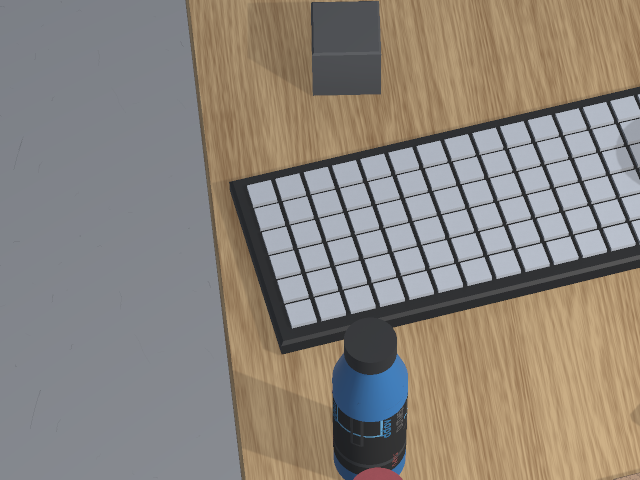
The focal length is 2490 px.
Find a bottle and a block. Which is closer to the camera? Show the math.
Bottle: pixel (369, 401), depth: about 141.4 cm
Block: pixel (346, 48), depth: about 162.6 cm
Comparison: 141.4 < 162.6
Closer: bottle
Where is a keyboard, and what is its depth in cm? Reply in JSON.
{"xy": [446, 220], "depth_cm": 158.3}
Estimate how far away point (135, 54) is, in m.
2.855
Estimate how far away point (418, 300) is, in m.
1.553
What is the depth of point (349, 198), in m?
1.593
